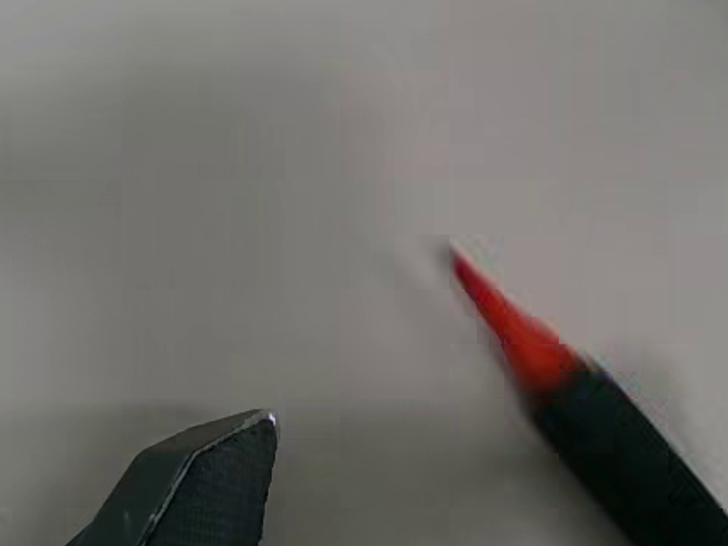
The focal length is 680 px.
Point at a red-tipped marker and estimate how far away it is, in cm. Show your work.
Pixel: (542, 363)
Edge pixels: (459, 283), (561, 385)
Span in pixels = √((561 - 459)² + (385 - 283)²) = 144 px
Physical span ≈ 2.7 cm
Depth = focal length × physical span / span in pixels = 680 × 2.7 / 144 = 12.8 cm
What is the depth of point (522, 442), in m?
0.118
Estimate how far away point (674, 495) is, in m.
0.111
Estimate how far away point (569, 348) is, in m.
0.123
